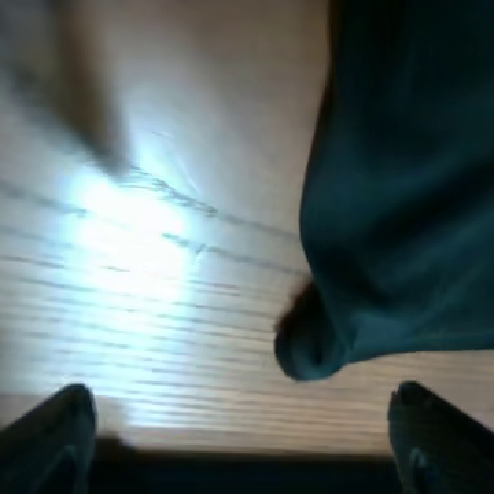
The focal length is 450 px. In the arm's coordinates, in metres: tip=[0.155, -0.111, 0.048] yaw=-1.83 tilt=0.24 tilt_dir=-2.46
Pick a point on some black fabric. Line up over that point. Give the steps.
Black fabric: pixel (491, 199)
Where the gripper would land: (203, 247)
Offset right in the picture: about 0.095 m
Offset up in the picture: about 0.014 m
Picture right, in the arm's axes = (cos(yaw), sin(yaw)) = (cos(-1.83), sin(-1.83)) = (-0.256, -0.967)
Picture up, in the arm's axes = (-sin(yaw), cos(yaw)) = (0.967, -0.256)
Move = offset right * picture right + offset up * picture up = 0.095 * (-0.256, -0.967) + 0.014 * (0.967, -0.256) = (-0.011, -0.095) m
Goal = tip + move = (0.155, -0.111) + (-0.011, -0.095) = (0.144, -0.206) m
Length of the move = sqrt((-0.011)^2 + (-0.095)^2) = 0.096 m
Lined up to begin with (within 0.02 m)? 0.096 >= 0.02, so no
